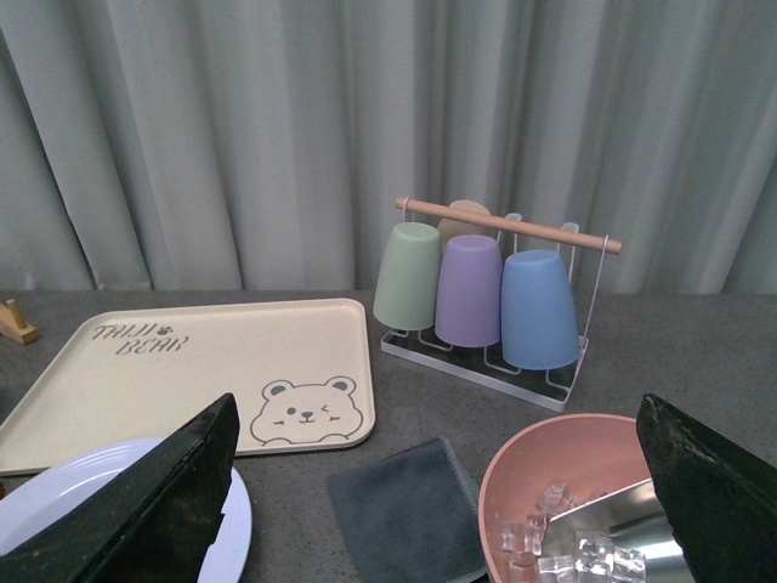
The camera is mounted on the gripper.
Tell me the end-effector-frame translation to the pink bowl at pixel (589,452). Report lengths in inches. No need to be exact. right by 6 inches / down by 9 inches / forward by 8 inches
how far in front of the tool tip is the plate at pixel (41,501), along the approach
Report lengths in inches. No need to be exact. 7 inches
Does the end effector need a leftward or rightward shift to align with the plate at pixel (41,501)? left
Is the grey cloth at pixel (406,507) less than 30 inches from where the fingers end? yes
From the hand camera, give the plate at pixel (41,501)'s vertical offset from the gripper centerline. Report lengths in inches. No need to be exact. down by 11 inches
